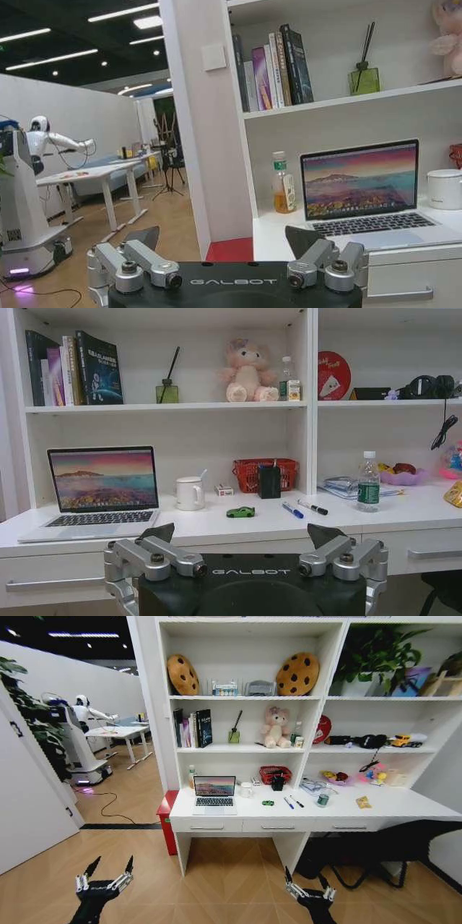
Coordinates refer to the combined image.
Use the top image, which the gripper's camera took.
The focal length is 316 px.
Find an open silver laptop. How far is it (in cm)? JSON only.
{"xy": [362, 185], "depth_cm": 85.0}
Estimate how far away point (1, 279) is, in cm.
279.9
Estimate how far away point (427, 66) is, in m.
1.126
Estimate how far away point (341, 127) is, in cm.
119.5
